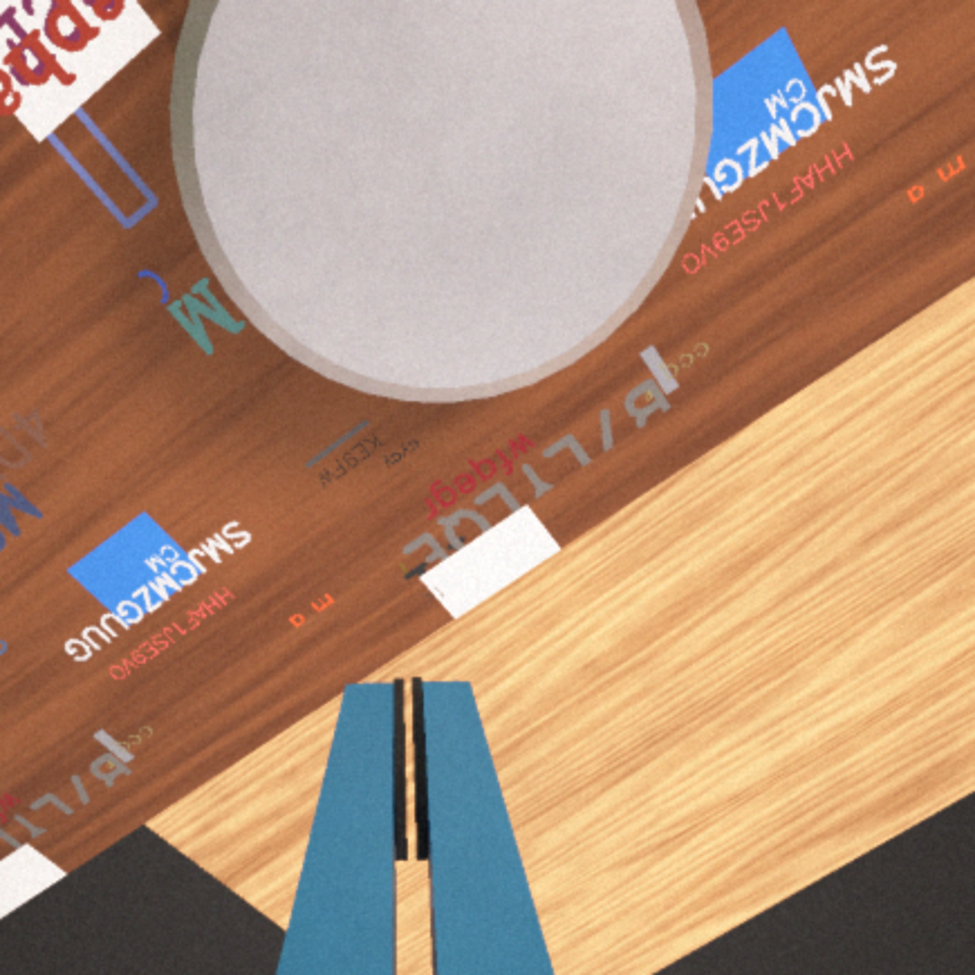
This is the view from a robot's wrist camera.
> What is the lateral distance, with direction, from the gripper tips to the surface at (54, 305)?
0.068 m to the left
> Teleop check: in the wrist view, should I jog up or down to line up with the can seen at (440, 175), and how far?
0.039 m up
> Identify whether the surface at (500, 516) is left or right of the gripper in the image.
right
> distance left right from fingers to the can seen at (440, 175)?
0.006 m to the right
> What's the forward offset of the can seen at (440, 175) from the fingertips along the tool axis?
0.080 m
> the depth at the surface at (500, 516)?
0.220 m
> How far does the hand have to reach forward to get level with the surface at (54, 305)?
0.111 m
